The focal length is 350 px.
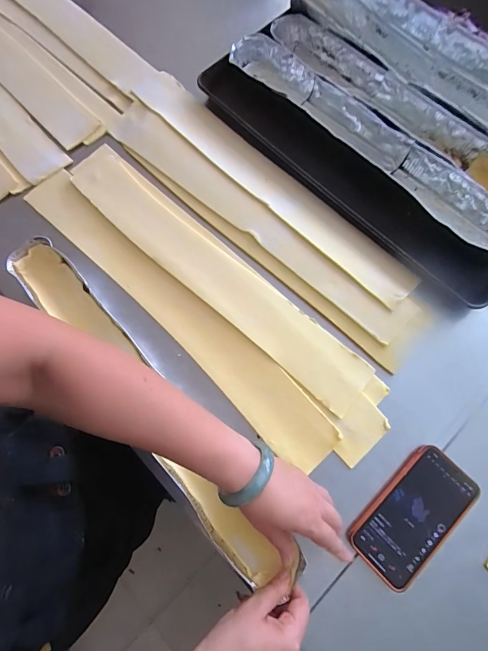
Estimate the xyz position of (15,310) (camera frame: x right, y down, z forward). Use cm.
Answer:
(-16.5, -1.1, 25.2)

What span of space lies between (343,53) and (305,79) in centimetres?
8.4

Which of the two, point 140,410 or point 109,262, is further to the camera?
point 109,262

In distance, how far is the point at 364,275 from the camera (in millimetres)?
504

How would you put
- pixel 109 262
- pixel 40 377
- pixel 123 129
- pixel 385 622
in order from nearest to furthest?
pixel 40 377, pixel 385 622, pixel 109 262, pixel 123 129

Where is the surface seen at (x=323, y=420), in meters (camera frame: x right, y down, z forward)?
(0.104, 0.124, 0.448)

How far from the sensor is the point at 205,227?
0.541 m

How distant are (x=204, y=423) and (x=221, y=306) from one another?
0.725 ft

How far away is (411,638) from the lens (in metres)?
0.398

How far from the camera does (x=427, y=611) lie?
0.406m

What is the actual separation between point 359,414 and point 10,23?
970 mm

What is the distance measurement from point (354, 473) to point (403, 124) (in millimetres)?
583

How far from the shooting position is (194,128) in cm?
63.1

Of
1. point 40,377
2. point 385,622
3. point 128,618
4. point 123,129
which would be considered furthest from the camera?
point 128,618

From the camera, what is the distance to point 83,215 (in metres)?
0.562

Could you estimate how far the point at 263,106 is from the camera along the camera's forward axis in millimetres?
595

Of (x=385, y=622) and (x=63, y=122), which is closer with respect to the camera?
(x=385, y=622)

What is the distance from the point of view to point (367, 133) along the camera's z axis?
0.593m

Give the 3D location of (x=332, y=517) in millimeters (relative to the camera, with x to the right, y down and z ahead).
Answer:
(95, 207, 367)

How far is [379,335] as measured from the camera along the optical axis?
18.83 inches

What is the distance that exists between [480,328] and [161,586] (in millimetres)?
1198

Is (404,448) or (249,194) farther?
(249,194)

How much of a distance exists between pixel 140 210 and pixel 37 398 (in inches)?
14.09
